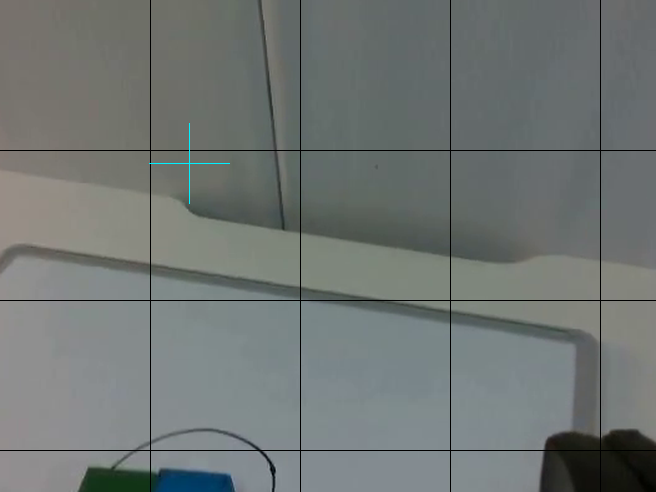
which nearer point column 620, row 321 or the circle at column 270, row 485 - The circle at column 270, row 485
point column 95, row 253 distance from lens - 79.5 centimetres
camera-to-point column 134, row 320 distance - 70.4 centimetres
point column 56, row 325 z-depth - 70.6 centimetres
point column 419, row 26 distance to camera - 65.7 centimetres
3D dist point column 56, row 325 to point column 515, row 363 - 41.7 centimetres
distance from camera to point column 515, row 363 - 63.8 centimetres
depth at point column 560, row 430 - 58.2 centimetres
